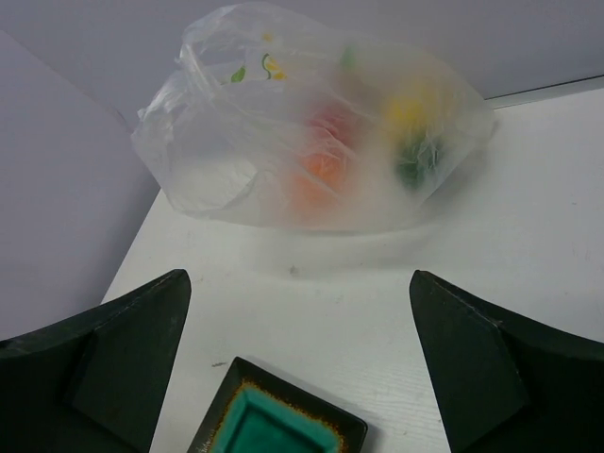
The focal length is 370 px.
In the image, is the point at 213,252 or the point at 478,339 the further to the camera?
the point at 213,252

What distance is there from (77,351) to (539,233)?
1.406 feet

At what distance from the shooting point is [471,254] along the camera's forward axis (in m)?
0.407

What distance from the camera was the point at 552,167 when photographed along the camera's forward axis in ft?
1.357

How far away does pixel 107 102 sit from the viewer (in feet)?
2.700

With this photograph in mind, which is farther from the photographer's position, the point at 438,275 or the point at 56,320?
the point at 56,320

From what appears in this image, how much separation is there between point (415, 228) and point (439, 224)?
0.029 metres

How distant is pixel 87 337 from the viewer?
80mm

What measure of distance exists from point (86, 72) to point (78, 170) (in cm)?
21.3

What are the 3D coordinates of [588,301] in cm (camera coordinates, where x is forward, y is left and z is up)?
(33.0, -26.5, -6.7)

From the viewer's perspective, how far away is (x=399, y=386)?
376mm

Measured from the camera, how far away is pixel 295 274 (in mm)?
526

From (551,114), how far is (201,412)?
592mm

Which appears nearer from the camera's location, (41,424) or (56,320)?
(41,424)

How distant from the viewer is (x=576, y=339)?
0.077m

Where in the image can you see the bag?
(311,133)

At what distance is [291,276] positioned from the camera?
528 millimetres

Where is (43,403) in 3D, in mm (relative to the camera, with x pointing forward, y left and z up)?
(66, 46, -32)
